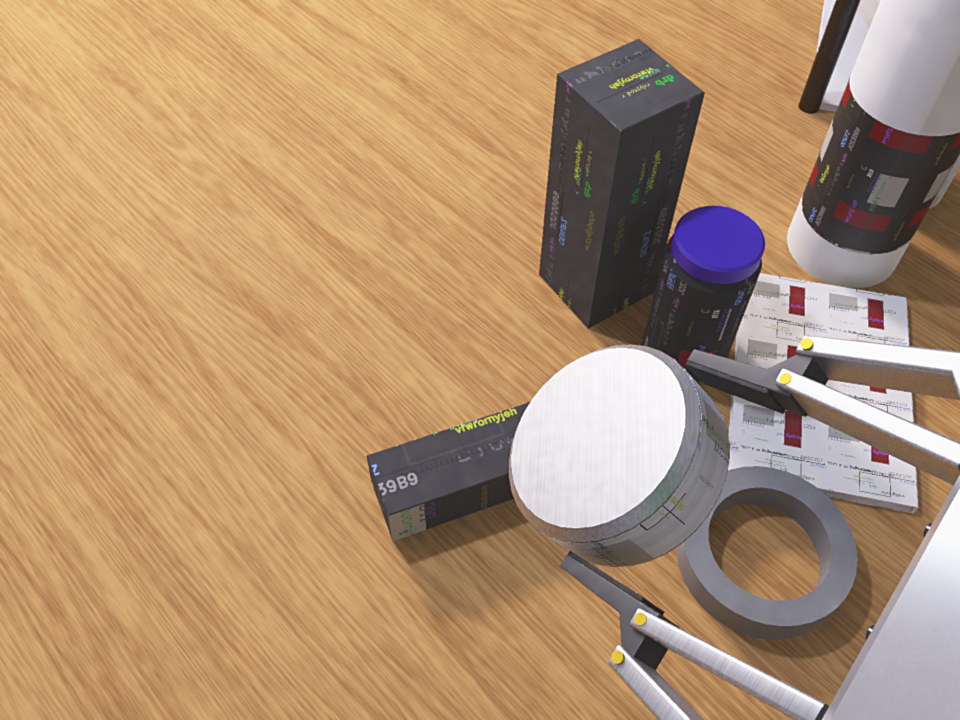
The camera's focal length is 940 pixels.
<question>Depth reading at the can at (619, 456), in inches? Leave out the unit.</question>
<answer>14</answer>
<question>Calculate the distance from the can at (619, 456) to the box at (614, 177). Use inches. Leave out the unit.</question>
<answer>11</answer>
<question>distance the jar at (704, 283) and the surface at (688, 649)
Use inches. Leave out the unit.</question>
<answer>13</answer>
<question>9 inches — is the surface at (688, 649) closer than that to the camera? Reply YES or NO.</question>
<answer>NO</answer>
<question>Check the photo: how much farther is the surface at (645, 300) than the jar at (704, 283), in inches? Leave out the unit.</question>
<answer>5</answer>
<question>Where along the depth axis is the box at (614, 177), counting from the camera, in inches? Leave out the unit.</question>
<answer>23</answer>
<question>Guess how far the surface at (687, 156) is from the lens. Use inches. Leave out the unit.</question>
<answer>24</answer>
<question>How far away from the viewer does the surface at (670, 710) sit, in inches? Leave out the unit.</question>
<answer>12</answer>
